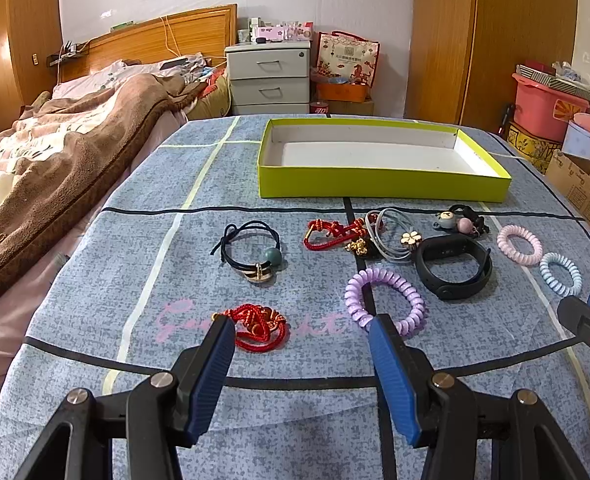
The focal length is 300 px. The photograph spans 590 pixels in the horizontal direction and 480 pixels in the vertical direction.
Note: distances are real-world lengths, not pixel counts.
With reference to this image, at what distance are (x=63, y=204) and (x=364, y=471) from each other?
594 millimetres

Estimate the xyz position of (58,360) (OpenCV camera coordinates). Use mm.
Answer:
(-161, 81, 146)

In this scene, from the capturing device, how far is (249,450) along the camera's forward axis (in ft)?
0.389

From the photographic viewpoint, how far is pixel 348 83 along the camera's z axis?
1.515 metres

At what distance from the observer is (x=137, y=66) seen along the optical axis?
4.491ft

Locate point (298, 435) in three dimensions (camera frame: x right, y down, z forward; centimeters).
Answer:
(0.1, 9.5, 12.5)

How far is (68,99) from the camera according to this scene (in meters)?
1.243

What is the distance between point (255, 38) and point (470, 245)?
1676 mm

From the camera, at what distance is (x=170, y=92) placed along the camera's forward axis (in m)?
1.117

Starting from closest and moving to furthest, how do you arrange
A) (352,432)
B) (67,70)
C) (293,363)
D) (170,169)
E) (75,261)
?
(352,432) → (293,363) → (75,261) → (170,169) → (67,70)

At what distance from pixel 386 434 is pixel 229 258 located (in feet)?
0.512

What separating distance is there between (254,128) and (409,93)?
5.110 ft

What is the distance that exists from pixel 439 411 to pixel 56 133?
1.147m

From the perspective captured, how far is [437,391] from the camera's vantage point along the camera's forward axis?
7.0 centimetres

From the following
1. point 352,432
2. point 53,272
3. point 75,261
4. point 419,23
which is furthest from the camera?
point 419,23

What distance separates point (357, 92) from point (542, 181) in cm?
140.3

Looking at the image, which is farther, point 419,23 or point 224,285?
point 419,23

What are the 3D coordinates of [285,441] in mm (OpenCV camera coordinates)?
(-5, 98, 123)

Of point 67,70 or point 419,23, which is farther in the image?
point 67,70

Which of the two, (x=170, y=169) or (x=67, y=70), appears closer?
(x=170, y=169)

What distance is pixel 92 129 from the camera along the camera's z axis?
2.461ft

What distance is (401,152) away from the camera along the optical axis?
14.70 inches

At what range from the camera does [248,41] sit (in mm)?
1485
